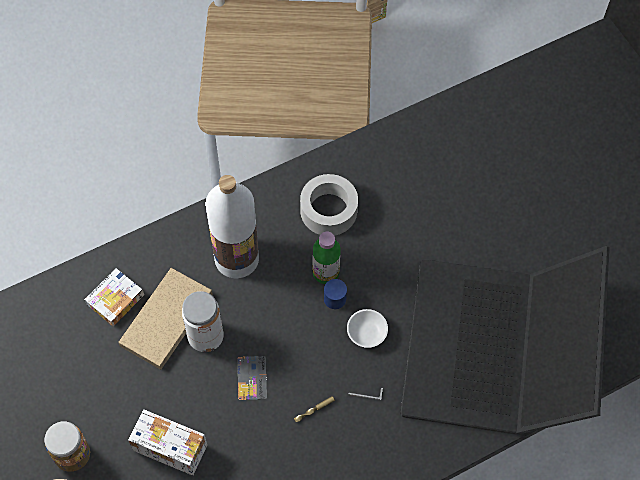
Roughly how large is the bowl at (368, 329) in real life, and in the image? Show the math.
Real size: about 7.7 cm
Edges: (353, 314), (381, 342)
Size in pixels = sqrt((381 - 353)^2 + (342 - 314)^2) = 40 px
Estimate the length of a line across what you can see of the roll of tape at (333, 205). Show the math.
Real size: about 11.3 cm
Edges: (300, 205), (357, 205)
Size in pixels = 357 - 300 = 57 px
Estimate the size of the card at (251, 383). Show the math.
Real size: about 8.4 cm
Edges: (251, 356), (252, 399)
Size in pixels = sqrt((252 - 251)^2 + (399 - 356)^2) = 43 px
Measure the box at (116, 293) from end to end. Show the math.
Real size: about 8.8 cm
Edges: (97, 313), (130, 281)
Size in pixels = sqrt((130 - 97)^2 + (313 - 281)^2) = 46 px
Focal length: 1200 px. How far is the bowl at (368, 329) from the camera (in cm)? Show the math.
Distance from the camera = focal length * real size / size in pixels = 1200 * 7.7 / 40 = 231.0 cm
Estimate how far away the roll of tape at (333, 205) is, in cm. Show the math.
Distance from the camera = focal length * real size / size in pixels = 1200 * 11.3 / 57 = 237.9 cm
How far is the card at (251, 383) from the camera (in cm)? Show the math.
Distance from the camera = focal length * real size / size in pixels = 1200 * 8.4 / 43 = 234.4 cm
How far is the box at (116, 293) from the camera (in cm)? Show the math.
Distance from the camera = focal length * real size / size in pixels = 1200 * 8.8 / 46 = 229.6 cm
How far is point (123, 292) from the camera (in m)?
2.320
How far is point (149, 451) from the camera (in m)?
2.160
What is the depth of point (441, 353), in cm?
228.6
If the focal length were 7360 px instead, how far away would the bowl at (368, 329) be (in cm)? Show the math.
Distance from the camera = focal length * real size / size in pixels = 7360 * 7.7 / 40 = 1416.8 cm
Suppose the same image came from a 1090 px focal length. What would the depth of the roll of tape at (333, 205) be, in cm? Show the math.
Distance from the camera = focal length * real size / size in pixels = 1090 * 11.3 / 57 = 216.1 cm
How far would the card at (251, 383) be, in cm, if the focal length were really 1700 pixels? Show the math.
Distance from the camera = focal length * real size / size in pixels = 1700 * 8.4 / 43 = 332.1 cm
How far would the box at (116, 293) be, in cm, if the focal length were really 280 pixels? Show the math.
Distance from the camera = focal length * real size / size in pixels = 280 * 8.8 / 46 = 53.6 cm
